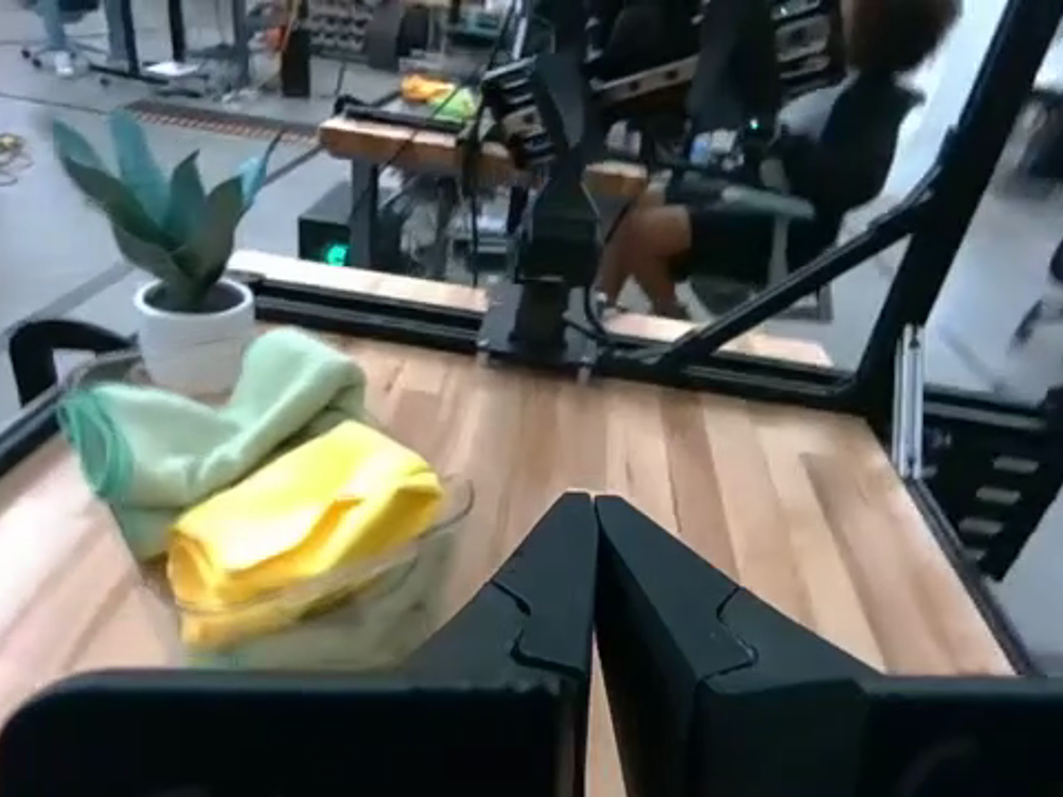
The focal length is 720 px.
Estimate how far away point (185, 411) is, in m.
0.46
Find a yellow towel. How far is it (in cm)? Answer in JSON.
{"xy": [338, 502], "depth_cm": 39.6}
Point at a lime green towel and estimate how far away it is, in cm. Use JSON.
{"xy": [165, 447], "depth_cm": 42.3}
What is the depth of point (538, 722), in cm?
3.4
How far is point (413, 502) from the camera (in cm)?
40.2
